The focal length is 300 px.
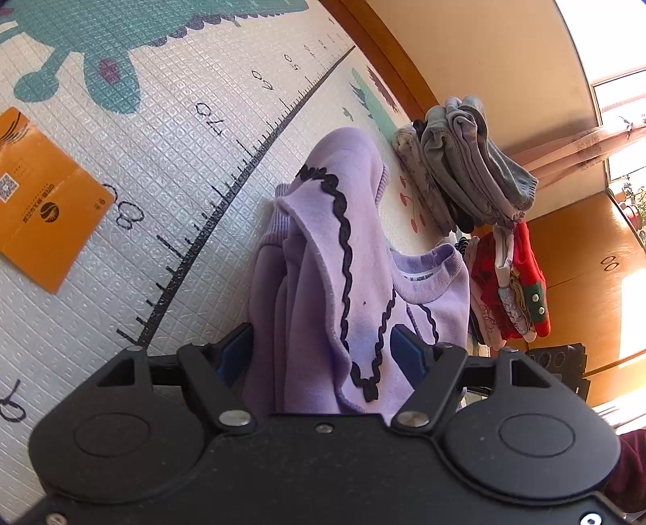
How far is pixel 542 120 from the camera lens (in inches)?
45.63

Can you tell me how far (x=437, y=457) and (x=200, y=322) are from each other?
121 millimetres

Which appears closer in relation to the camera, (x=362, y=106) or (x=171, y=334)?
(x=171, y=334)

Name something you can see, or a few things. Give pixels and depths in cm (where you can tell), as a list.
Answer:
- orange card (40, 201)
- folded lilac sweater (323, 242)
- play mat (169, 133): 14.9 cm

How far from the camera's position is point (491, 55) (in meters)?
1.020

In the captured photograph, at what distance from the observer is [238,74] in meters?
0.219

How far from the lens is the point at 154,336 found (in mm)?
113

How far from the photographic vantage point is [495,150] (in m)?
0.474

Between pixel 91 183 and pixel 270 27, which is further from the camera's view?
pixel 270 27

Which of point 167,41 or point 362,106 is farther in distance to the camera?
point 362,106

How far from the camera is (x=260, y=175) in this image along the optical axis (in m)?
0.204

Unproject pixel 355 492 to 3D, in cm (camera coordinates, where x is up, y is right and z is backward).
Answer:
(-4.0, 0.5, -4.0)

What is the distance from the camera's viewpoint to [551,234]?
4.677 feet

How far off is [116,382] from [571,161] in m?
1.813

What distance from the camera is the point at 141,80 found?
0.451 ft

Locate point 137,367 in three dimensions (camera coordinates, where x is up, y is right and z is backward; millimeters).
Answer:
(-32, -55, -73)

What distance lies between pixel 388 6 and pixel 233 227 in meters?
1.430
